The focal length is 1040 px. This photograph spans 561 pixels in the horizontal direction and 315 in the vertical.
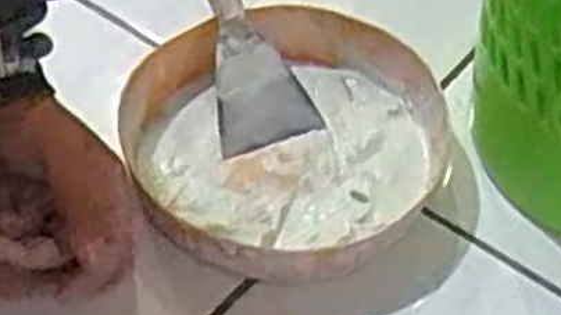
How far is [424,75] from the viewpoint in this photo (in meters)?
0.655

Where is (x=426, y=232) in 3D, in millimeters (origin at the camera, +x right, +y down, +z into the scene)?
(90, 46, 634)

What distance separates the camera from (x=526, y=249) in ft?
2.039

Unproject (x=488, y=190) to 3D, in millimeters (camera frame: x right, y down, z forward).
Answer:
(131, 21, 649)

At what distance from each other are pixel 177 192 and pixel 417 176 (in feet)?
0.486

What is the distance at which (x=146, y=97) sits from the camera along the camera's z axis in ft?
2.182

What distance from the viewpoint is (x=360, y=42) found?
69.0cm

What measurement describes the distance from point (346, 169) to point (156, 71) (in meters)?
0.138

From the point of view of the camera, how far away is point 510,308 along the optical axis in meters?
0.595

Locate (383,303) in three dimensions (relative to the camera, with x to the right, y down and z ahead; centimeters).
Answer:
(6.2, 8.7, 61.8)

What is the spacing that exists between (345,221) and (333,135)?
0.075 m

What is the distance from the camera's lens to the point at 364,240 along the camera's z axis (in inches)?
22.83

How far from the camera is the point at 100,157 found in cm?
58.1

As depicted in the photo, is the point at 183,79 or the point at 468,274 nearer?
the point at 468,274

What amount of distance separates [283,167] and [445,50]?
194 millimetres

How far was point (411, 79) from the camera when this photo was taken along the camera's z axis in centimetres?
66.2

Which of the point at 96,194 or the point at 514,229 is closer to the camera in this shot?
the point at 96,194

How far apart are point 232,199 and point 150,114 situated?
8.2 centimetres

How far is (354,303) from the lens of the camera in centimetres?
61.6

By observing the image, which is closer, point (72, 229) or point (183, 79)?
point (72, 229)

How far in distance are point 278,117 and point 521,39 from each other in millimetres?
182
